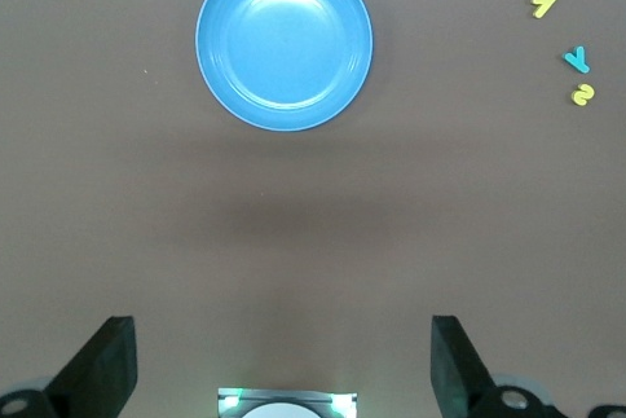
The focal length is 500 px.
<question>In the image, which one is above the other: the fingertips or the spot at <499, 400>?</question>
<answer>The fingertips.</answer>
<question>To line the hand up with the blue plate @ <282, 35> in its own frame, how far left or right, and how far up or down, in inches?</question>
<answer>1.2 inches left, then 5.6 inches up.</answer>
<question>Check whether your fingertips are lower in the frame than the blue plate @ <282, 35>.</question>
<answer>Yes.</answer>
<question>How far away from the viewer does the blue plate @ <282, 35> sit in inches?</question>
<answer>22.6 inches.</answer>
